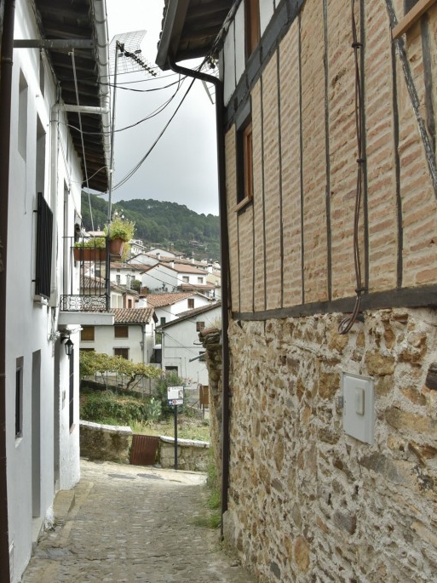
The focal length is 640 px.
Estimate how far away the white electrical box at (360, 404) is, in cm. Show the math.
Endpoints: (357, 375), (358, 440)
True span ≈ 35.5 cm
Span in the image = √((358 − 357)² + (440 − 375)²) = 65 px
Distance = focal length × true span ÷ span in the image = 640 × 35.5 ÷ 65 = 349.5 cm
